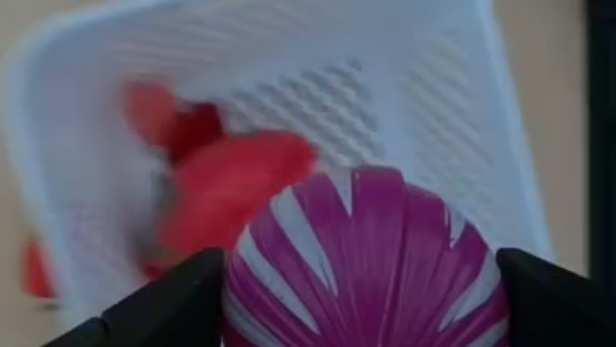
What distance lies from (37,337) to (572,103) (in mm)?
281

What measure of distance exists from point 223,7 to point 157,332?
0.513 ft

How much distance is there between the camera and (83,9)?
0.776 ft

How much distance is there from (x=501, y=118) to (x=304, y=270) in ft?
0.470

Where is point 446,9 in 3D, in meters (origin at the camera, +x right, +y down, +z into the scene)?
(0.054, -0.064, 0.210)

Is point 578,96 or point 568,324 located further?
point 578,96

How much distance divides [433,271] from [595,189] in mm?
225

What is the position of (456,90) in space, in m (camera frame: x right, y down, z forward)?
(0.063, -0.035, 0.226)

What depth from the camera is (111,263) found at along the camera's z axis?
23.2 cm

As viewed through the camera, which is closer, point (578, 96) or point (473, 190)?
point (473, 190)

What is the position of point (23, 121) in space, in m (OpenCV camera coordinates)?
(-0.085, -0.016, 0.161)

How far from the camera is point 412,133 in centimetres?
25.4

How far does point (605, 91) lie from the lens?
10.54 inches

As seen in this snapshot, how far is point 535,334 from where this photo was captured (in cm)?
8.9

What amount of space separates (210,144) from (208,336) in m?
0.153

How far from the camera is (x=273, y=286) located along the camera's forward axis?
0.089 metres

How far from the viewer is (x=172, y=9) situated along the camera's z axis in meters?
0.186

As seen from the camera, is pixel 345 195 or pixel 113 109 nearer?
pixel 345 195

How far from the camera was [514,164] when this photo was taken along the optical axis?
0.206m

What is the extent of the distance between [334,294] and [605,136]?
239 mm

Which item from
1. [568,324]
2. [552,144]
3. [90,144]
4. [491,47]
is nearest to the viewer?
[568,324]

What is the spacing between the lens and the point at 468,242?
92mm

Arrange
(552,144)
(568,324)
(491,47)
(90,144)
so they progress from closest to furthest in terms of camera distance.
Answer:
1. (568,324)
2. (491,47)
3. (90,144)
4. (552,144)
